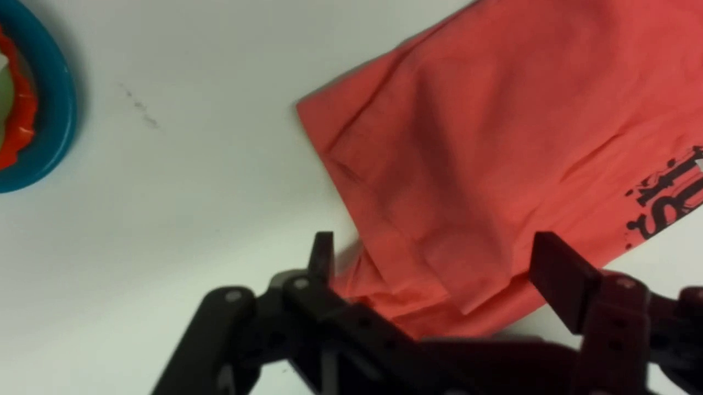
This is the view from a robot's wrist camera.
how much deeper in the frame is the spot at column 39, row 306 than the spot at column 589, row 288
(in cm) Digits only.
9.5

Distance of the spot at column 420, row 268 from the lens, in cm? Digits only.
20.3

distance from camera to the spot at column 223, row 157, in cm? Digits only.
20.6

Tell me the distance between the camera and the spot at column 239, row 154. (in cm) Digits only.
20.7

What depth would a depth sensor at the camera report for the spot at column 429, row 310, in cm? Digits only.
22.6

Find the distance between the spot at column 21, row 349 and the camera. (in cm) Digits only.
22.6

